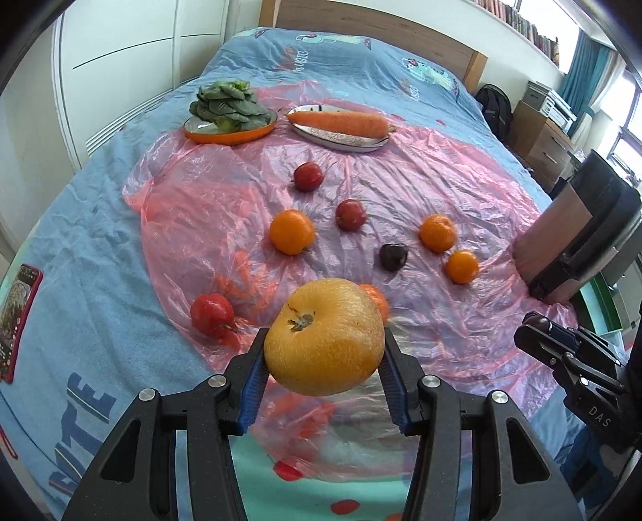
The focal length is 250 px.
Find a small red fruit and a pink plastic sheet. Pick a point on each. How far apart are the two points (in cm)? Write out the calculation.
Small red fruit: pixel (351, 212), depth ≈ 24.4 cm
Pink plastic sheet: pixel (208, 203), depth ≈ 22.3 cm
Offset across the image ≈ 14.4 cm
Depth offset = 24.4 - 22.3 = 2.1 cm
Distance = √(offset across the image² + depth offset²) = √(14.4² + 2.1²) = 14.6 cm
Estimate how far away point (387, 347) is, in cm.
9.9
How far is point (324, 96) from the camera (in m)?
0.48
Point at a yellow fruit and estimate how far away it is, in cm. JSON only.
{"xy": [324, 342], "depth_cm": 8.2}
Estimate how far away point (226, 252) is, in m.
0.20
